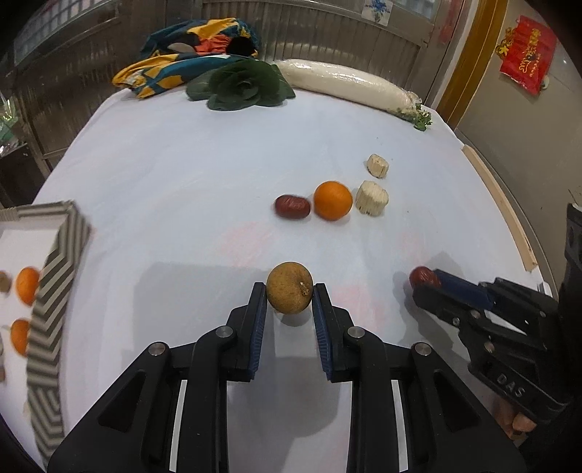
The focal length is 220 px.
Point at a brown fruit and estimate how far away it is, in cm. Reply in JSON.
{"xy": [295, 207], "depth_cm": 17.2}
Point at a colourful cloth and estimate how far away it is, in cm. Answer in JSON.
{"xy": [162, 68], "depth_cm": 27.3}
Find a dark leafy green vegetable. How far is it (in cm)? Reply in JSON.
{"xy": [241, 84], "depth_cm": 28.6}
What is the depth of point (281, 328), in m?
0.132
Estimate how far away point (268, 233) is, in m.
0.171
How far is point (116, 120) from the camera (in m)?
0.251
